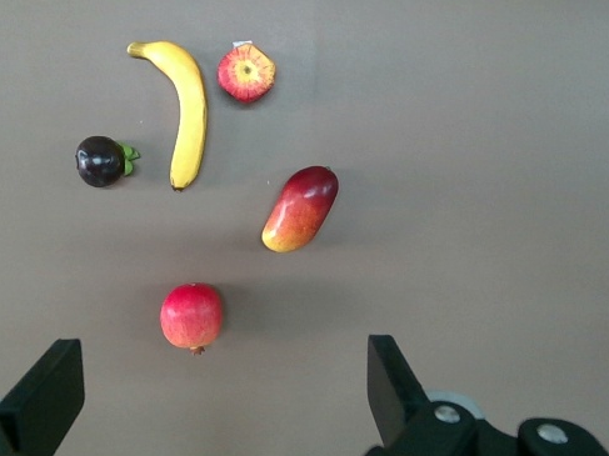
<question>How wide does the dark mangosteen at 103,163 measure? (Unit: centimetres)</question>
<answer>6.6 centimetres</answer>
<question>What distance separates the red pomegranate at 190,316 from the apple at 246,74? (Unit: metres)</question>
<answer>0.295 metres</answer>
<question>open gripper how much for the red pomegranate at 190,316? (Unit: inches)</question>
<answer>3.0 inches</answer>
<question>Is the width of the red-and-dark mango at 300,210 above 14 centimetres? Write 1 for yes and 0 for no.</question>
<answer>0</answer>
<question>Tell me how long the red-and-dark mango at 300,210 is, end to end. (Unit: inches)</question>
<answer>4.6 inches</answer>
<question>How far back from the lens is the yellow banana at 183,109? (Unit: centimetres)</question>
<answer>59.1 centimetres</answer>
